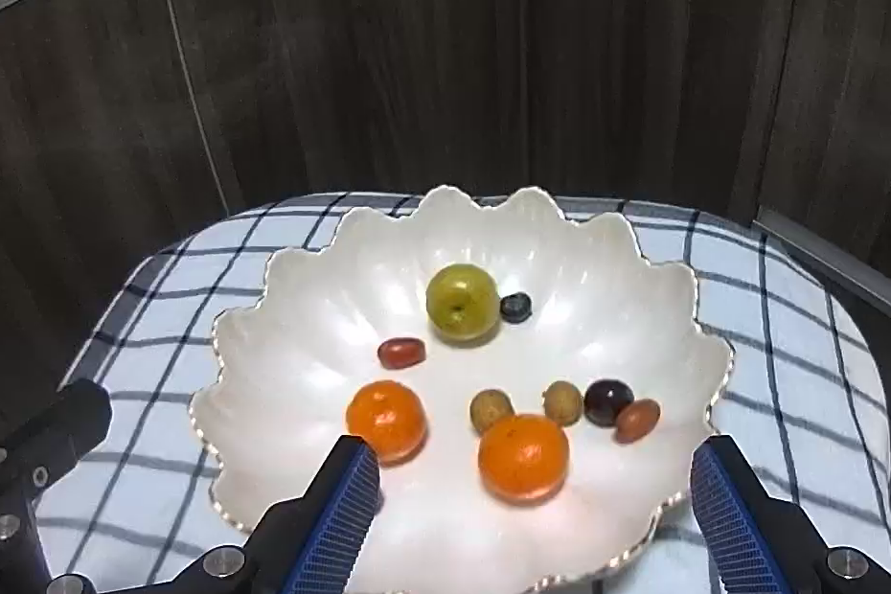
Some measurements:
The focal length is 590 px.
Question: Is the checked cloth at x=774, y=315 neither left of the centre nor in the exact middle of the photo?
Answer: yes

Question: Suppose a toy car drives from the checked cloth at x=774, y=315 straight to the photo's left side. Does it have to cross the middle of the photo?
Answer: yes

